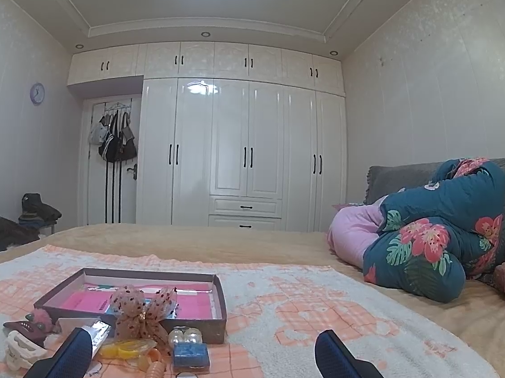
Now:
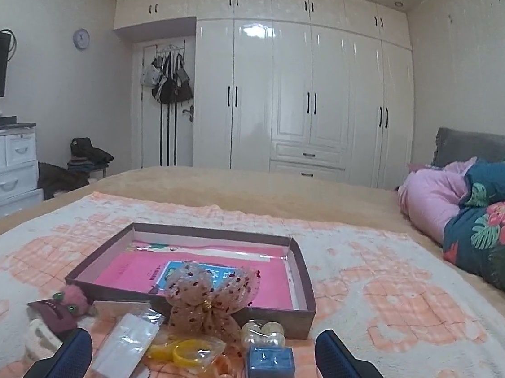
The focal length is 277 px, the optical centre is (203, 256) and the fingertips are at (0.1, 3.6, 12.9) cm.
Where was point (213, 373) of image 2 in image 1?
[148, 361]
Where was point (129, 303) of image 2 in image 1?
[84, 318]
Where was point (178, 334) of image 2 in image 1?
[121, 339]
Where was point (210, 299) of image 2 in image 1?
[144, 312]
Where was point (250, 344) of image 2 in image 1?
[174, 343]
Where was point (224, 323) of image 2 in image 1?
[155, 330]
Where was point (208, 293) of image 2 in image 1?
[142, 307]
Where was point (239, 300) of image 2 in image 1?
[164, 311]
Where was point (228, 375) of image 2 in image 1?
[159, 362]
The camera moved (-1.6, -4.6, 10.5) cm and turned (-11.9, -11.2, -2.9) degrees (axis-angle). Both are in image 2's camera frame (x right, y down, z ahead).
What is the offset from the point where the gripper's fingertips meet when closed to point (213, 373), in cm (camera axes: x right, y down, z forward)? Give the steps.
Match in image 1: (148, 361)
Lens distortion: small
Without the rotation = (148, 361) rotated by (11.9, 11.2, 2.9) degrees = (201, 296)
Shift in y = 296 − 373 = -77 px
Pixels from centre = 296 − 256 = 40 px
Depth = (focal length × move down − pixels from centre × move ahead) / shift = (277 × (-4.6) − 40 × 10.5) / (-77) = (-1274.2 − 420) / (-77) = -1694.2 / (-77) = 22.0 cm
Right of the camera ≈ 0.9 cm
Down from the camera ≈ 10.0 cm
Offset = (right, down, depth) − fingertips = (0.9, 10.0, 22.0) − (0.1, 3.6, 12.9) = (0.8, 6.4, 9.1) cm
Would closing now pinch that exact spot? no
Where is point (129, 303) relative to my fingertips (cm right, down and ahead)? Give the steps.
Match in image 1: (84, 318)
Lens distortion: too large to triangulate
Depth ≈ 28.0 cm
Right of the camera ≈ -7.8 cm
Down from the camera ≈ 5.0 cm
Offset = (right, down, depth) − fingertips = (-7.8, 5.0, 28.0) − (0.1, 3.6, 12.9) = (-7.9, 1.4, 15.1) cm
Would closing now pinch that exact spot? no
